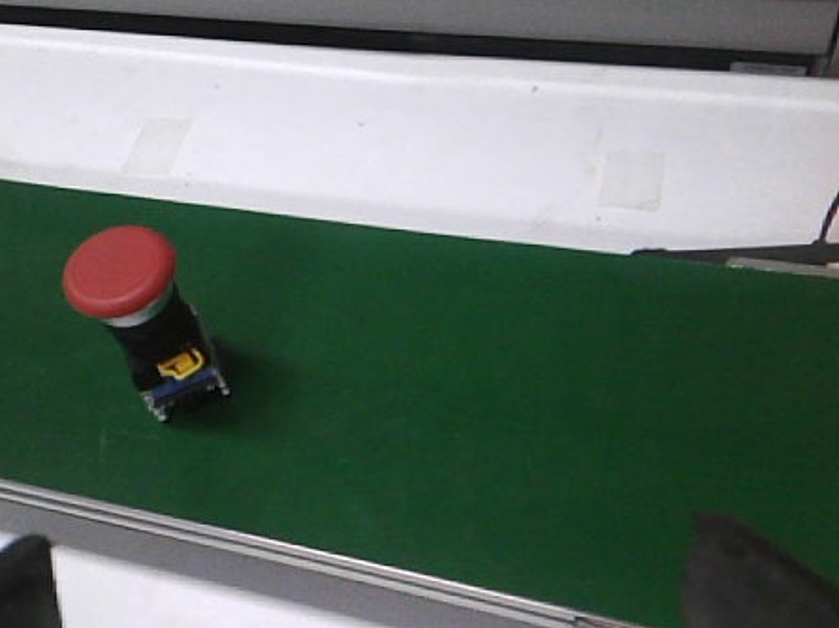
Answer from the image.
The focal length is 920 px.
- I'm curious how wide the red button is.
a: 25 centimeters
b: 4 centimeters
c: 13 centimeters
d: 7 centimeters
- b
